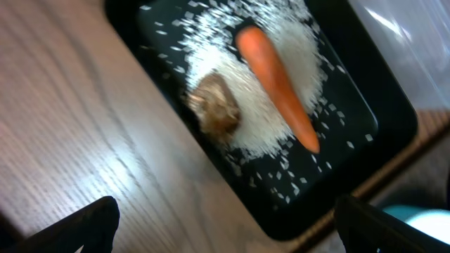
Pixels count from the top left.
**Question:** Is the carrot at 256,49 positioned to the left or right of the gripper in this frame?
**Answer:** right

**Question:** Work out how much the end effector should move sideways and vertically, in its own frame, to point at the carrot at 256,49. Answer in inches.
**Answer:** right by 1.1 inches; up by 1.7 inches

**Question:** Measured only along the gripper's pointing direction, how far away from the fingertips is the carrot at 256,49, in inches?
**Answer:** 5.8 inches

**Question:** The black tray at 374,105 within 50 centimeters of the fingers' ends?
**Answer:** yep

